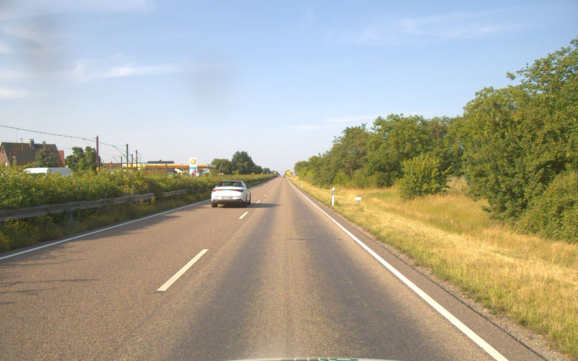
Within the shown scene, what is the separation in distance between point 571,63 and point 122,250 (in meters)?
28.8

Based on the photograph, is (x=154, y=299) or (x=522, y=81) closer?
(x=154, y=299)

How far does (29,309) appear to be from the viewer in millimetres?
5622

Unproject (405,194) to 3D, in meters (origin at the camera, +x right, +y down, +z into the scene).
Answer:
(9.19, 1.32, 40.17)

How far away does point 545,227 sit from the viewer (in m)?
18.6

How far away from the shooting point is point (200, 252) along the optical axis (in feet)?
32.8

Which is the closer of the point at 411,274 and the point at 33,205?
the point at 411,274

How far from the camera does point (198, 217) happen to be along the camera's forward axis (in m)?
19.1

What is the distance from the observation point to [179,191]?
1186 inches

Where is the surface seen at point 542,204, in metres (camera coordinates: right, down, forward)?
(9.50, 0.99, 18.58)

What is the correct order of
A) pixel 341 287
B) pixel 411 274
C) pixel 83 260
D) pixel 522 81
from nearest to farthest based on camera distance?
pixel 341 287
pixel 411 274
pixel 83 260
pixel 522 81

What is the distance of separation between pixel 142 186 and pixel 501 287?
18.3m

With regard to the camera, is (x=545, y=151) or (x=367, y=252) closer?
(x=367, y=252)

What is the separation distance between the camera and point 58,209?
13863mm

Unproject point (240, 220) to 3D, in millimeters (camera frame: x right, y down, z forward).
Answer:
(-1946, 1497, 17675)

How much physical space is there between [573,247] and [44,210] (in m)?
15.1

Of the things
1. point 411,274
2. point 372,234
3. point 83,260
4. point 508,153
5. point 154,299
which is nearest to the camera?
point 154,299

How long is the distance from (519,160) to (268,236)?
12.8 meters

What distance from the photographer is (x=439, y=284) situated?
7150 millimetres

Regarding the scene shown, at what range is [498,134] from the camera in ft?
73.3

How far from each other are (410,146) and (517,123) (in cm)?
4714

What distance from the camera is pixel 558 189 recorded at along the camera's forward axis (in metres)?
18.3

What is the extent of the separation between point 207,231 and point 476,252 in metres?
7.56
